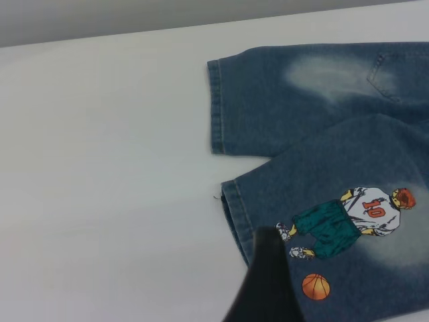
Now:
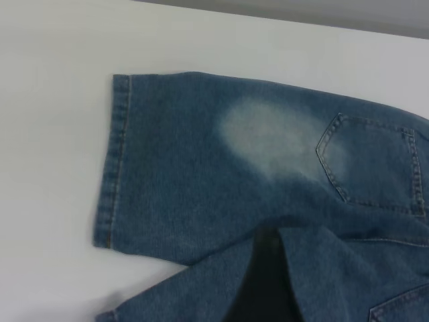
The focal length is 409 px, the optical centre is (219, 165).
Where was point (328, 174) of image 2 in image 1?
[381, 91]
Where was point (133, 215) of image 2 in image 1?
[234, 131]
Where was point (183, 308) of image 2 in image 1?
[281, 177]
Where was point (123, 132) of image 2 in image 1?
[219, 90]
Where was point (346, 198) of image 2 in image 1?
[399, 102]
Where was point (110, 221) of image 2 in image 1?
[220, 137]
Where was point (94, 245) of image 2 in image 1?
[212, 151]
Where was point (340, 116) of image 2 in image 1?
[381, 54]
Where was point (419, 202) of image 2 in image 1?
out of view
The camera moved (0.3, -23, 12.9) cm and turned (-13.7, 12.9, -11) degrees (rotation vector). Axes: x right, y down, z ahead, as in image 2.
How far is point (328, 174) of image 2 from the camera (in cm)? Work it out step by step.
Same point in image 1: (381, 91)
Lens distortion: small
With the camera's turn undone = (381, 91) rotated by (13.7, -12.9, 11) degrees = (309, 17)
Shift in y = 17 − 174 = -157 px
Pixels from centre = 17 − 165 = -148 px
Depth = (focal length × move down − pixels from centre × move ahead) ÷ shift = (409 × (-23) − (-148) × 12.9) ÷ (-157) = (-9407 − (-1909.2)) ÷ (-157) = -7497.8 ÷ (-157) = 47.8 cm
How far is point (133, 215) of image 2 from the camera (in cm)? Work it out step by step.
Same point in image 1: (234, 131)
Lens distortion: small
With the camera's turn undone = (234, 131) rotated by (13.7, -12.9, 11) degrees = (156, 22)
Shift in y = 22 − 215 = -193 px
Pixels from centre = 22 − 165 = -143 px
Depth = (focal length × move down − pixels from centre × move ahead) ÷ shift = (409 × (-23) − (-143) × 12.9) ÷ (-193) = (-9407 − (-1844.7)) ÷ (-193) = -7562.3 ÷ (-193) = 39.2 cm
